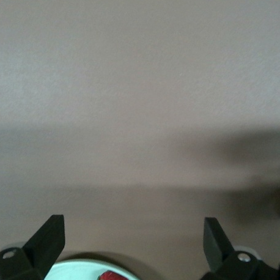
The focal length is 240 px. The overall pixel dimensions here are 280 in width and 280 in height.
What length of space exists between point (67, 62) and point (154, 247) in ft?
0.759

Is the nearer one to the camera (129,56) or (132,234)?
(129,56)

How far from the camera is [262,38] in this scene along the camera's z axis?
0.794ft

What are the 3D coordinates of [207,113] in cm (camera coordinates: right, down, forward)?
(7.3, -2.9, 25.5)

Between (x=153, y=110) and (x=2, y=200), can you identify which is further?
(x=2, y=200)

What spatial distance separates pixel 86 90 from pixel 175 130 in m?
0.106

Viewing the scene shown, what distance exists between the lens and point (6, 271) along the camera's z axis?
9.3cm

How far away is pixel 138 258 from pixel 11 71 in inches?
10.17

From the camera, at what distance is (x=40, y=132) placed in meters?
0.270

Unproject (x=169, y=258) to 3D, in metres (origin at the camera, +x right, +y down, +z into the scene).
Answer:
(0.035, 0.141, 0.278)

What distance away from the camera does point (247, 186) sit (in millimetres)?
262

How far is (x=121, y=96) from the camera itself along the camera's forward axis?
0.259 meters

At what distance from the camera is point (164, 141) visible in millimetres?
262

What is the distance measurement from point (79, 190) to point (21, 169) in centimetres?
7.1

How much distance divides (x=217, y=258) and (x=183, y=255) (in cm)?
17.7

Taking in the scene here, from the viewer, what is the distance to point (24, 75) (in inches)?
10.36

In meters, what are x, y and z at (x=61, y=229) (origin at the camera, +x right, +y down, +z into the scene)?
(-0.049, 0.056, 0.149)

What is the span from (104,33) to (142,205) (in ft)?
0.635

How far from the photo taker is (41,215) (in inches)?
11.11

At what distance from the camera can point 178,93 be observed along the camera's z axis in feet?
0.836

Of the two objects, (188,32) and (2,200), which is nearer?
(188,32)
